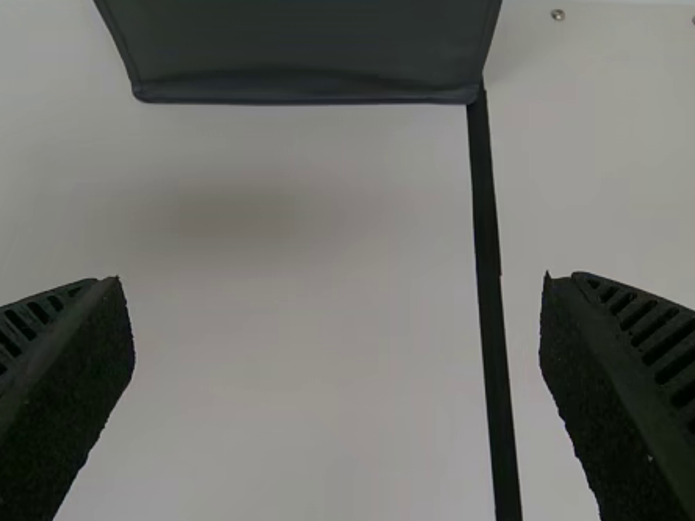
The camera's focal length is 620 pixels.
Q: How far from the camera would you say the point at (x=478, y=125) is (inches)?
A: 20.6
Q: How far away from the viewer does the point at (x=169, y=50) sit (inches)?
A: 18.9
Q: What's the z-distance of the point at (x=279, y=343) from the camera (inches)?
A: 17.5
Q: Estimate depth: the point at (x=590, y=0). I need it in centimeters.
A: 58.4
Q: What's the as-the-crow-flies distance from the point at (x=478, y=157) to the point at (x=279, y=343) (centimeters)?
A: 22.5
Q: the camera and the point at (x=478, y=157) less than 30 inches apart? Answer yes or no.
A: Yes.
